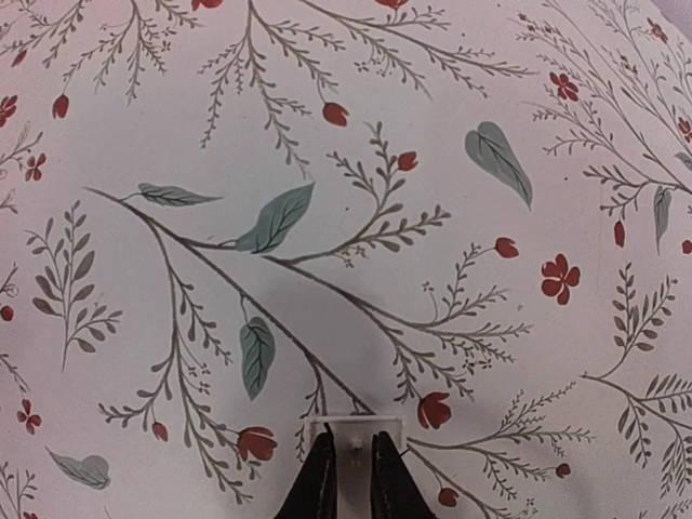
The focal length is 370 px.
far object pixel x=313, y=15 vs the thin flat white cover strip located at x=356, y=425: pixel x=313, y=15
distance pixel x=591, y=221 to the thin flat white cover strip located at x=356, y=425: 108 millimetres
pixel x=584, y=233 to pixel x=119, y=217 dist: 159 millimetres
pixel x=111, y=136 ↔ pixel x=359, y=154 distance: 87 millimetres
